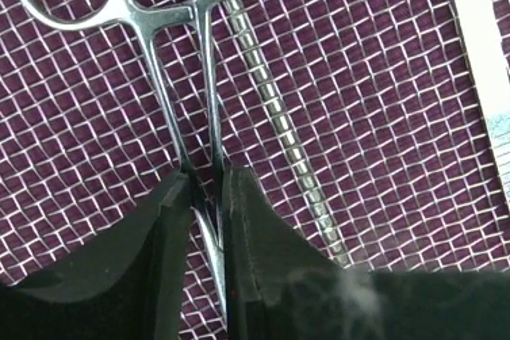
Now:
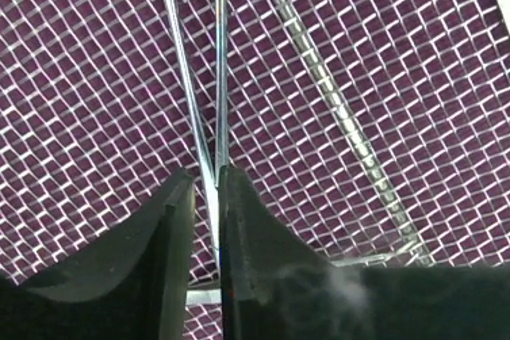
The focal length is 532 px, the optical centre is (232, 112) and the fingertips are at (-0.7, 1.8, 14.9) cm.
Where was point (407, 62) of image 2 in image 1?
[385, 150]
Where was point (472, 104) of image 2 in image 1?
[442, 197]
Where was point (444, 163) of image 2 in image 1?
[409, 251]
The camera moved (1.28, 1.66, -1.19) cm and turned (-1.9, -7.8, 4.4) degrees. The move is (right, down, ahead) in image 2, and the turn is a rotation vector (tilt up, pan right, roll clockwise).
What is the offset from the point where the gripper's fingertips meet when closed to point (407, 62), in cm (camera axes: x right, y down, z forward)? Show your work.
In image 1: (385, 150)
Lens distortion: small
Without the rotation = (385, 150) rotated by (1.9, 7.8, -4.4) degrees = (469, 118)
Disparity in x = 469 - 407 = 62 px
Pixels from centre = 469 - 232 = 237 px
Depth = (focal length × move right - pixels from centre × move ahead) / disparity = (532 × 1.28 - 237 × (-1.19)) / 62 = (680.96 - (-282.03)) / 62 = 962.99 / 62 = 15.5 cm
Right of the camera = (x - centre x) × depth / focal length = (407 - 232) × 15.5 / 532 = 5.1 cm
Down from the camera = (y - centre y) × depth / focal length = (62 - 112) × 15.5 / 532 = -1.5 cm
Offset = (right, down, depth) - fingertips = (5.1, -1.5, 15.5) - (-0.7, 1.8, 14.9) = (5.8, -3.3, 0.6) cm
Between the fingers? no
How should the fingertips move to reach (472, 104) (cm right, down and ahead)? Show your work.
In image 1: (442, 197)
Lens distortion: small
Without the rotation = (442, 197) rotated by (1.9, 7.8, -4.4) degrees = (536, 164)
Disparity in x = 536 - 472 = 64 px
Pixels from centre = 536 - 232 = 304 px
Depth = (focal length × move right - pixels from centre × move ahead) / disparity = (532 × 1.28 - 304 × (-1.19)) / 64 = (680.96 - (-361.76)) / 64 = 1042.72 / 64 = 16.3 cm
Right of the camera = (x - centre x) × depth / focal length = (472 - 232) × 16.3 / 532 = 7.4 cm
Down from the camera = (y - centre y) × depth / focal length = (104 - 112) × 16.3 / 532 = -0.2 cm
Offset = (right, down, depth) - fingertips = (7.4, -0.2, 16.3) - (-0.7, 1.8, 14.9) = (8.1, -2.0, 1.4) cm
Between the fingers? no
